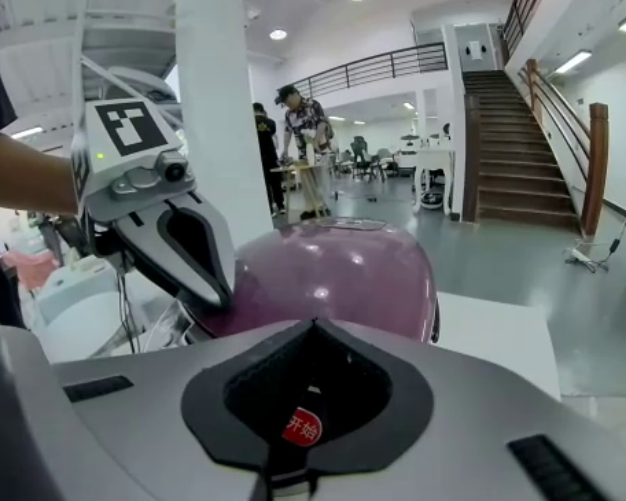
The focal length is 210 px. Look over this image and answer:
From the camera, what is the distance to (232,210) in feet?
2.797

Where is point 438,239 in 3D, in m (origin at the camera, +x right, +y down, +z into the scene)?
(1.161, -0.077, 1.747)

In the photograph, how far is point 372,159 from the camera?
4647 millimetres

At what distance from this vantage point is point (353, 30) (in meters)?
4.149

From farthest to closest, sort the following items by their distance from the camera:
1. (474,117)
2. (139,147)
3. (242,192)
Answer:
(474,117) → (242,192) → (139,147)

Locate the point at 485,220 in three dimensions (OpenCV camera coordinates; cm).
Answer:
(190.4, -27.6, 187.9)

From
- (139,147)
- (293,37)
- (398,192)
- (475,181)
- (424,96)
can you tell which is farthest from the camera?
(293,37)

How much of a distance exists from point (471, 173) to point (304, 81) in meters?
6.754

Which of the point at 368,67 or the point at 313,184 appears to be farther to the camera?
the point at 368,67

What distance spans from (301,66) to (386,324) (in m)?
8.245

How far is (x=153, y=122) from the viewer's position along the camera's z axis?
13.7cm

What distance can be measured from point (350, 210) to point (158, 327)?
2.812 meters

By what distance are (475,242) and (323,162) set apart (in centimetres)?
167.1

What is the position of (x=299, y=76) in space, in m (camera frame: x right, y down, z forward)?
(-0.469, -5.967, 5.622)

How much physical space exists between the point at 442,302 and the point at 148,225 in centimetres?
53.8

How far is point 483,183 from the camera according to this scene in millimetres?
1992

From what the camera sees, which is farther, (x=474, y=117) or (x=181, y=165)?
(x=474, y=117)

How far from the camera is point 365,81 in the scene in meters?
4.875

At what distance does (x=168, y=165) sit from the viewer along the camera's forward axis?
0.449ft

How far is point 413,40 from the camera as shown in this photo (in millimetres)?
3713

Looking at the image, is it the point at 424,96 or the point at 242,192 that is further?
the point at 424,96

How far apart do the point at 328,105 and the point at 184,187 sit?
290.45 inches

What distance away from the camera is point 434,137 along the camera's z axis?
420.6 centimetres
